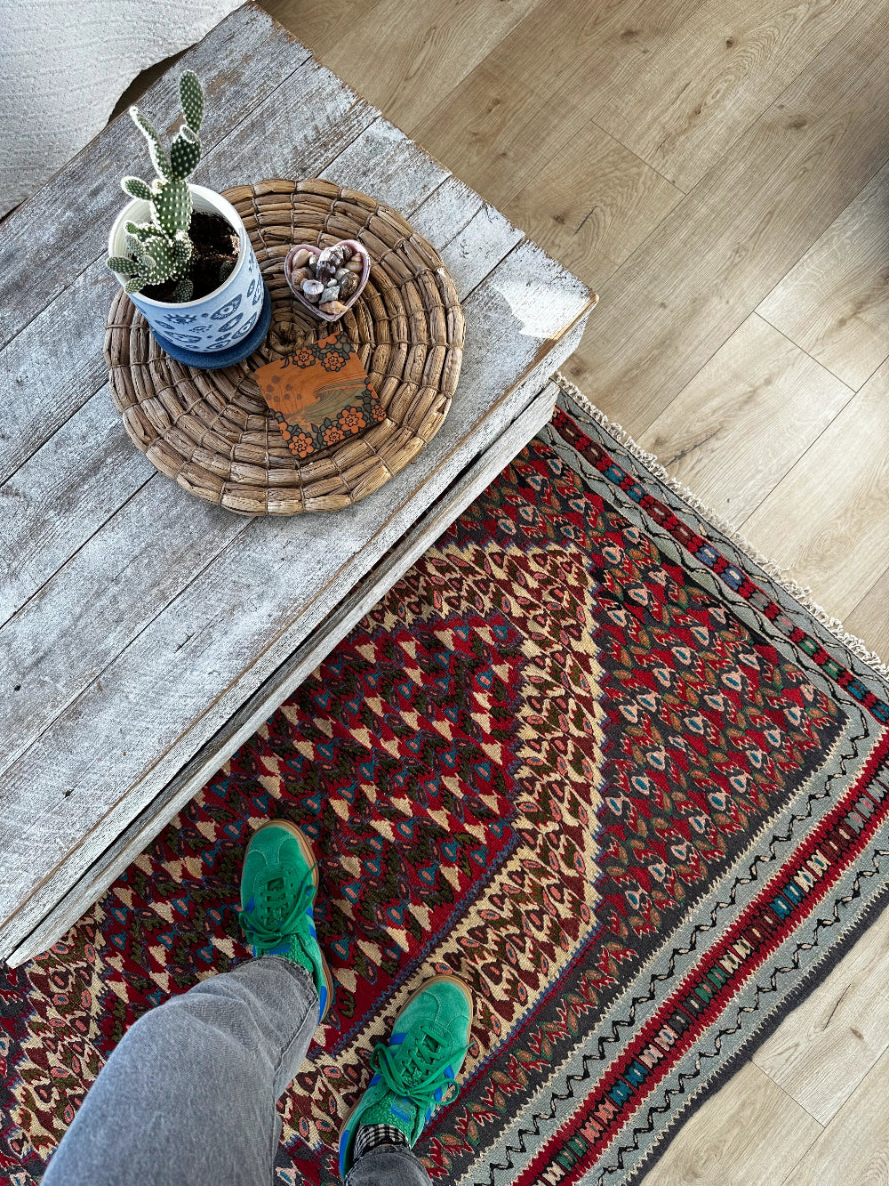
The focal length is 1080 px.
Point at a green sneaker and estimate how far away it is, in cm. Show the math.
Location: (415, 1064)
Edges: (344, 1178), (462, 983)
Size in pixels = sqrt((462 - 344)^2 + (1178 - 983)^2) = 228 px
Physical size ≈ 29.9 cm
Depth = focal length * physical size / size in pixels = 1080 * 29.9 / 228 = 141.6 cm
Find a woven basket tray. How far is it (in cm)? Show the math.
Location: (230, 399)
Edges: (159, 466), (436, 256)
Size in pixels = sqrt((436 - 159)^2 + (466 - 256)^2) = 348 px
Physical size ≈ 35.1 cm
Depth = focal length * physical size / size in pixels = 1080 * 35.1 / 348 = 108.9 cm
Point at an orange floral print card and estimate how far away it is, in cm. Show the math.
Location: (319, 395)
Edges: (262, 392), (379, 399)
Size in pixels = sqrt((379 - 262)^2 + (399 - 392)^2) = 117 px
Physical size ≈ 11.5 cm
Depth = focal length * physical size / size in pixels = 1080 * 11.5 / 117 = 106.2 cm
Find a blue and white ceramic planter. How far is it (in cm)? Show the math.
Location: (215, 310)
Edges: (141, 199), (236, 360)
Size in pixels = sqrt((236 - 141)^2 + (360 - 199)^2) = 187 px
Physical size ≈ 17.2 cm
Depth = focal length * physical size / size in pixels = 1080 * 17.2 / 187 = 99.3 cm
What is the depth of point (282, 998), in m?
1.303
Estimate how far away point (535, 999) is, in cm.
144.9
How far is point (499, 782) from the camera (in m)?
1.478
